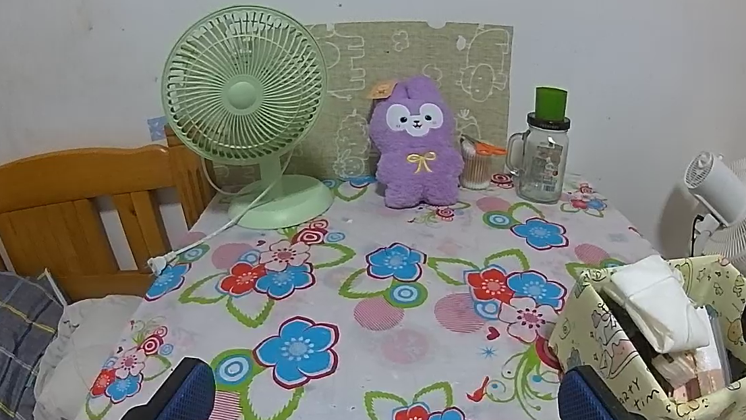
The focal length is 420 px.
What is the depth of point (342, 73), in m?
0.676
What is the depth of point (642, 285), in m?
0.281
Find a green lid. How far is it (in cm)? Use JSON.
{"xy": [550, 107], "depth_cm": 58.6}
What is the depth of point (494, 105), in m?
0.715
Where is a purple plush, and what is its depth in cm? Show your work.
Location: (411, 125)
Edge pixels: (379, 149), (454, 136)
Size in pixels = sqrt((454 - 379)^2 + (149 - 136)^2) = 76 px
Actual size: about 12.1 cm
Depth = focal length * actual size / size in pixels = 420 * 12.1 / 76 = 66.9 cm
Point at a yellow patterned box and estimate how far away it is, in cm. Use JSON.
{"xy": [587, 336], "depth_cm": 29.4}
